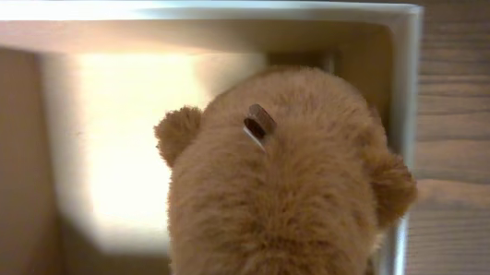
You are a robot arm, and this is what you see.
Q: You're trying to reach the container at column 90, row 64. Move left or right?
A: left
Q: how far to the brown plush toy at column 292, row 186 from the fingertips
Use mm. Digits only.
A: 31
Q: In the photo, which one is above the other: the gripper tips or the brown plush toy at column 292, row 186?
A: the brown plush toy at column 292, row 186
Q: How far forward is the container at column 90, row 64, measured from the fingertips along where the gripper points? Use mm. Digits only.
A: 115
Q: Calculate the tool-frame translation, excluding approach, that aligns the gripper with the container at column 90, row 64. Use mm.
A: 110 left, 38 up
